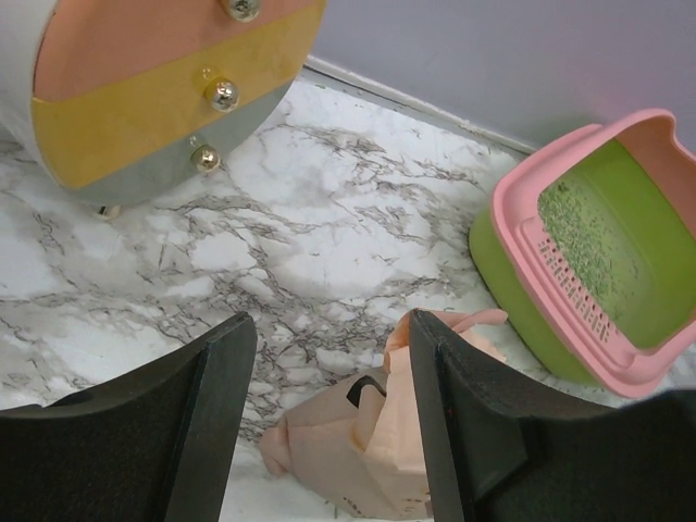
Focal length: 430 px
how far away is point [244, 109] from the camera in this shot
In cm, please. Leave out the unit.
35.2

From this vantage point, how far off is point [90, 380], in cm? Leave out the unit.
31.8

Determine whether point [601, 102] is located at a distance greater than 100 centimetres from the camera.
no

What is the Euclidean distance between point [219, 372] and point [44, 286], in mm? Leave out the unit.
303

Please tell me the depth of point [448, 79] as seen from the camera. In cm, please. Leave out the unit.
56.7

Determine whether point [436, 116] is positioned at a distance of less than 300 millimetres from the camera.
no

